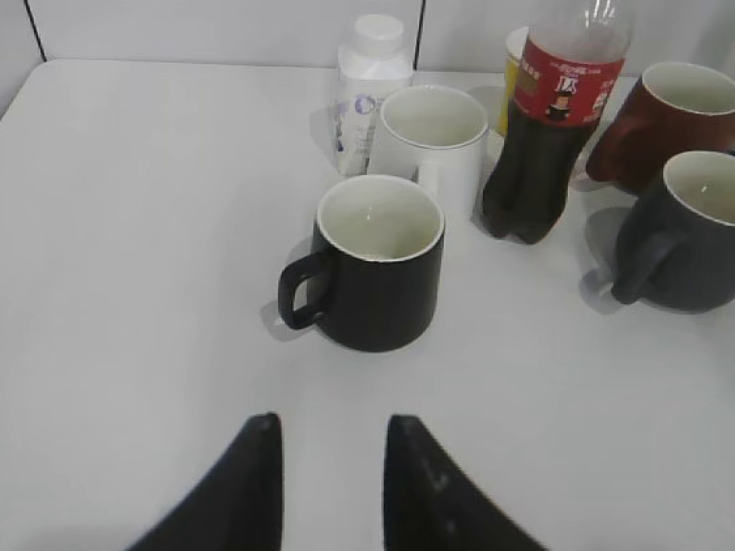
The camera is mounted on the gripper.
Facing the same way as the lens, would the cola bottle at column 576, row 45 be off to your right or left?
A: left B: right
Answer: B
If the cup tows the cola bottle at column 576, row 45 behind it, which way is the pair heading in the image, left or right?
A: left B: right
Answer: A
